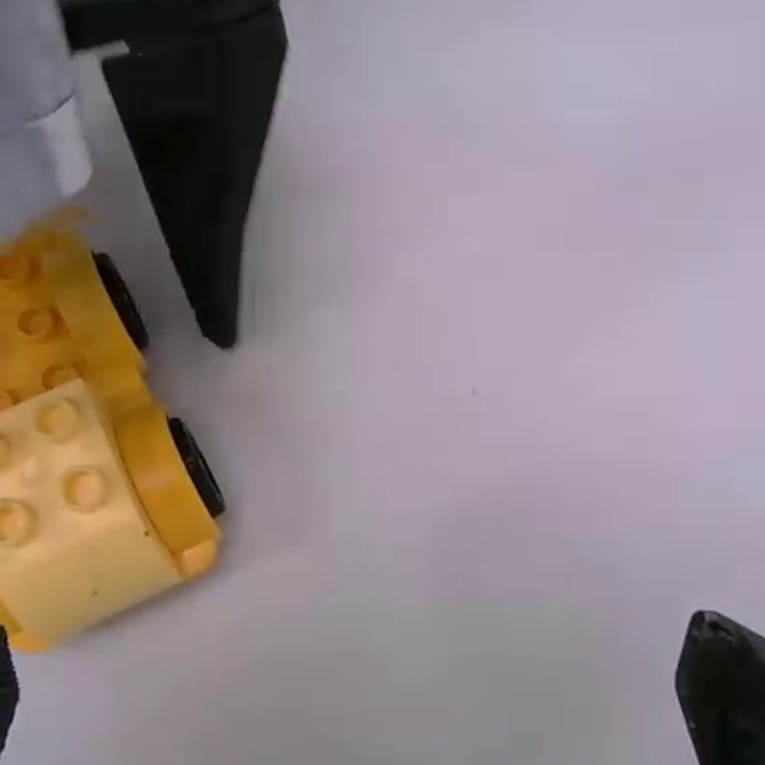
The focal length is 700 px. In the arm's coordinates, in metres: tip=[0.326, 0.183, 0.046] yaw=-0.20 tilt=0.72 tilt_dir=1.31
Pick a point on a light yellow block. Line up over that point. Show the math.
Light yellow block: at (66, 540)
Going straight down, the gripper lands at: (329, 628)
Gap right in the picture ≈ -0.054 m
Gap up in the picture ≈ 0.019 m
Picture right, in the arm's axes = (cos(yaw), sin(yaw)) = (cos(-0.20), sin(-0.20)) = (0.980, -0.199)
Picture up, in the arm's axes = (-sin(yaw), cos(yaw)) = (0.199, 0.980)
Move = gap right · picture right + gap up · picture up = -0.054 · (0.980, -0.199) + 0.019 · (0.199, 0.980) = (-0.049, 0.029) m
New position = tip + move = (0.326, 0.183) + (-0.049, 0.029) = (0.277, 0.212) m
Length of the move = √((-0.049)² + 0.029²) = 0.057 m
Lined up before the move (within 0.02 m)? 0.057 ≥ 0.02, so no
